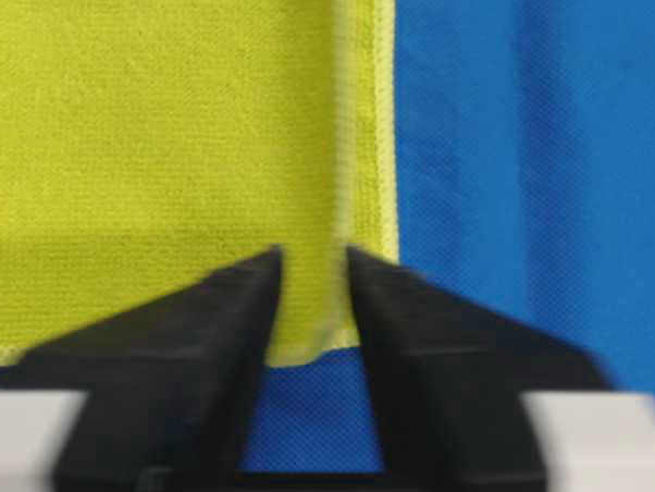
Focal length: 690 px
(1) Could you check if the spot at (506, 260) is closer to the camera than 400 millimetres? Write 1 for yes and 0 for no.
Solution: 1
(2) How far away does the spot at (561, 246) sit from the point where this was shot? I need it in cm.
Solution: 18.3
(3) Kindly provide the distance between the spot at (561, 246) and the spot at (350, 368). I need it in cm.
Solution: 6.4
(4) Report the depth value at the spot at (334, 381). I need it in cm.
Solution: 17.9
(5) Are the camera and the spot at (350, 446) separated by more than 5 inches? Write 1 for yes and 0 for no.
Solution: 1
